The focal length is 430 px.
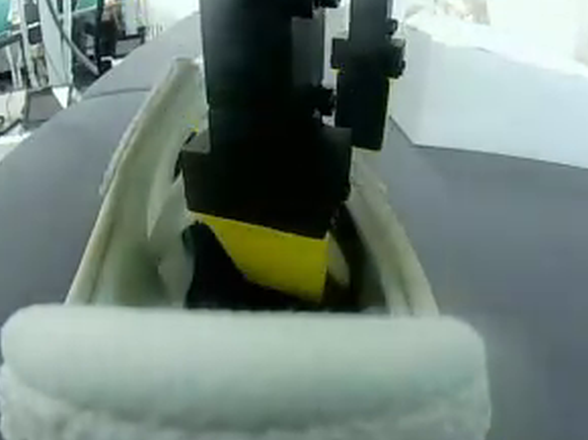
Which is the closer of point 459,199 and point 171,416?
point 171,416

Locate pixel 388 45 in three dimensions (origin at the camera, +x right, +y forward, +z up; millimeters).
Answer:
(37, 154, 68)

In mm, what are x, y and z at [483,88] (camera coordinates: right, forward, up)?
(169, 345, 122)

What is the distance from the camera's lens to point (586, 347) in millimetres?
178

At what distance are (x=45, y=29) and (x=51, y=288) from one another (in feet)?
6.839

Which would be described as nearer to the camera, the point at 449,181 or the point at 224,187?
the point at 224,187

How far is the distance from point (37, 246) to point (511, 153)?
0.409 meters

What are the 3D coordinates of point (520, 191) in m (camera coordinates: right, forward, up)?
(0.186, 0.318, 0.028)

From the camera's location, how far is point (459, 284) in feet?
0.707

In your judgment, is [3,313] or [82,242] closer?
[3,313]

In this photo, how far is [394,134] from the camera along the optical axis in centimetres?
39.7

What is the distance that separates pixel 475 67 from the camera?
33.4 cm

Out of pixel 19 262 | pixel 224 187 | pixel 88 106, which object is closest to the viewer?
pixel 224 187

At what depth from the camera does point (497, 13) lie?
1.195m

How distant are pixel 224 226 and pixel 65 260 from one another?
179 millimetres

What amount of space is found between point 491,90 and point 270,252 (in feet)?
1.119

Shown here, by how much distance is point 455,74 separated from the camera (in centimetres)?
33.9

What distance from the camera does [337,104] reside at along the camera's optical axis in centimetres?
17.4

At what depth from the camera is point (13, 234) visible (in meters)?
0.240

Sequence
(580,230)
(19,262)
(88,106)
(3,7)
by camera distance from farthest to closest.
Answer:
(3,7)
(88,106)
(580,230)
(19,262)

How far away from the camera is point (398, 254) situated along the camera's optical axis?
89 mm

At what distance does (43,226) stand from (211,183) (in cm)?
22.7

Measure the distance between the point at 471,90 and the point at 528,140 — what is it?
0.086 meters
